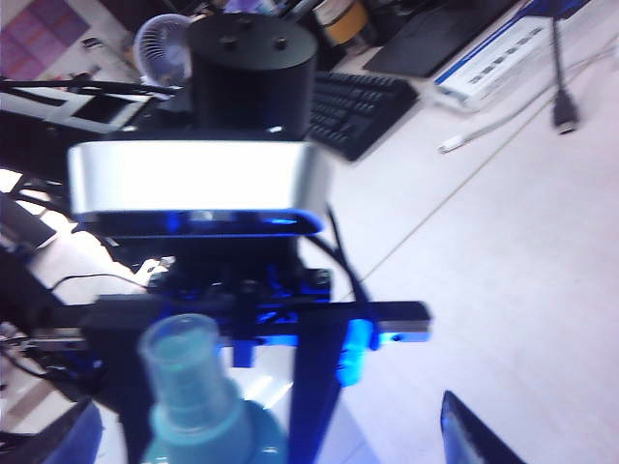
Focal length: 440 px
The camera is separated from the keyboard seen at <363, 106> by 64 cm.
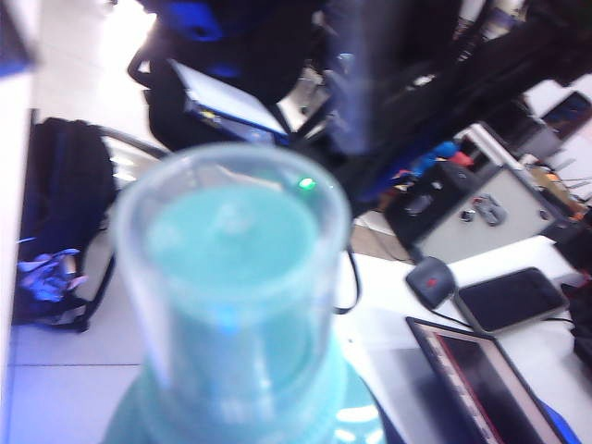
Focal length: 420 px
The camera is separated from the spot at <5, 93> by 35 cm.
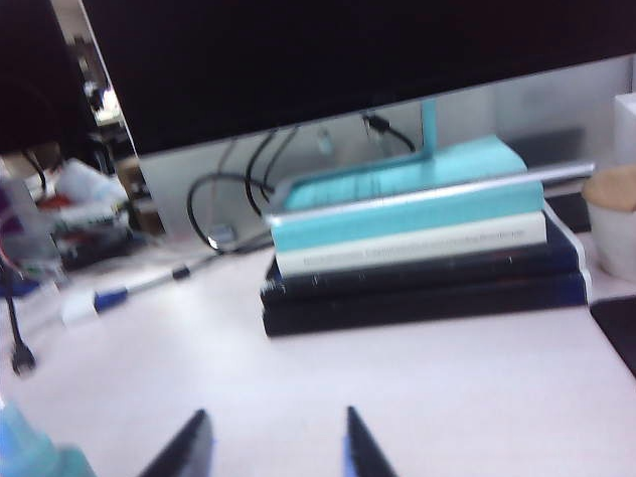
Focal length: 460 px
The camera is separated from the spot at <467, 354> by 37 cm.
